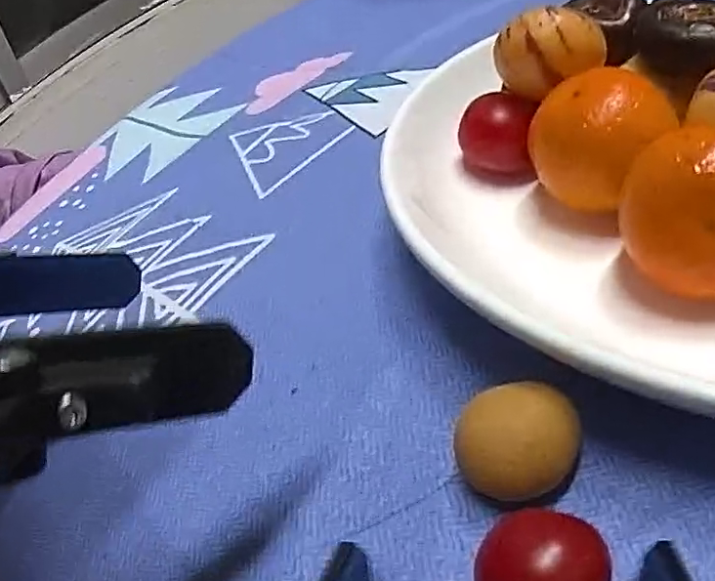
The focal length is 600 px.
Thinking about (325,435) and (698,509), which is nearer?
(698,509)

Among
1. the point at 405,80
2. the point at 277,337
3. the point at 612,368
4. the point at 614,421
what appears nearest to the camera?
the point at 612,368

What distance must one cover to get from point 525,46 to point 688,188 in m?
0.080

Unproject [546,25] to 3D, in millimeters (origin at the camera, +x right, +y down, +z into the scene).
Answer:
(56, -89, 177)

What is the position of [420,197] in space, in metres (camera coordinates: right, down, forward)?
(0.019, -0.029, 0.186)

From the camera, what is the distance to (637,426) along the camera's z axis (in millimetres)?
134

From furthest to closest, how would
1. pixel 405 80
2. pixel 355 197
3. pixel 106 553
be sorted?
pixel 405 80
pixel 355 197
pixel 106 553

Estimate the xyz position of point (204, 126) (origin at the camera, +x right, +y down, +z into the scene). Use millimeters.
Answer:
(-107, -113, 392)

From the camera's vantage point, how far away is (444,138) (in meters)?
0.225

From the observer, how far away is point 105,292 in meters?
0.191

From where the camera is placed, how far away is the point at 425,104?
226mm

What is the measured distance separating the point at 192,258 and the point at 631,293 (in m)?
0.184

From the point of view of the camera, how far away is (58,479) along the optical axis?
0.628 ft

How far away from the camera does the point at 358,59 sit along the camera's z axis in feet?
1.296

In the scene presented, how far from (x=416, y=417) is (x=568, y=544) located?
0.066 m

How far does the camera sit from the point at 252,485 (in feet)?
0.526

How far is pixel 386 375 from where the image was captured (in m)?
0.173

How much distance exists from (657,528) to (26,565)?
0.641ft

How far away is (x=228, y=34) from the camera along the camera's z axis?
1364mm

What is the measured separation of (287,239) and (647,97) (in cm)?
14.6

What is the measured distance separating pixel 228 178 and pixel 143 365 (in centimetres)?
22.6

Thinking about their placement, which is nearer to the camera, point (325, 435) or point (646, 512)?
point (646, 512)

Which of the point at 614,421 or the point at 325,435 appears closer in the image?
the point at 614,421
